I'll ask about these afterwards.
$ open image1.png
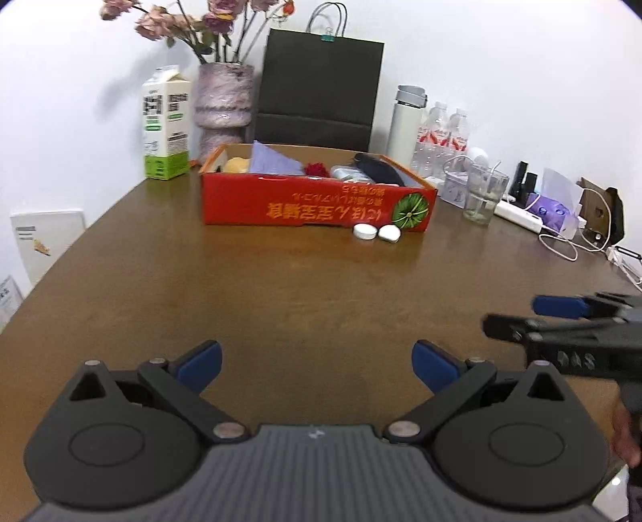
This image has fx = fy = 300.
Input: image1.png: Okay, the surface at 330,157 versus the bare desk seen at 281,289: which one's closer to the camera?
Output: The bare desk seen at 281,289
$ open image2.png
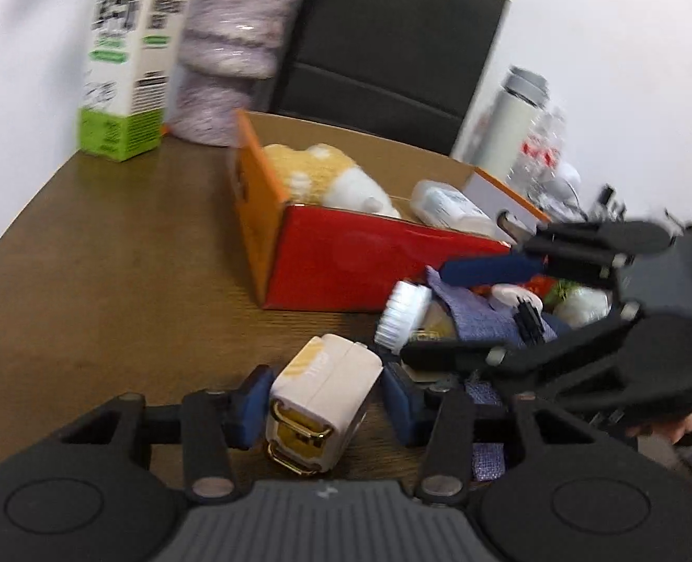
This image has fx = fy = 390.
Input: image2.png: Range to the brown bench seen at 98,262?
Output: About 211 mm
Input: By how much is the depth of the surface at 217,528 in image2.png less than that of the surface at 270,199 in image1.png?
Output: 317 mm
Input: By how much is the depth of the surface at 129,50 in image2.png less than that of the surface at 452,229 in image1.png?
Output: 199 mm
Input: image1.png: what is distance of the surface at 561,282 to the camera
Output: About 369 mm
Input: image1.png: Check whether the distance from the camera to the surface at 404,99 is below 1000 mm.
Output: Yep
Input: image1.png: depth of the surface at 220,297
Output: About 257 mm
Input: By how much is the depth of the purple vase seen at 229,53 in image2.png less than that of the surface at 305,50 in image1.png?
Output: 135 mm
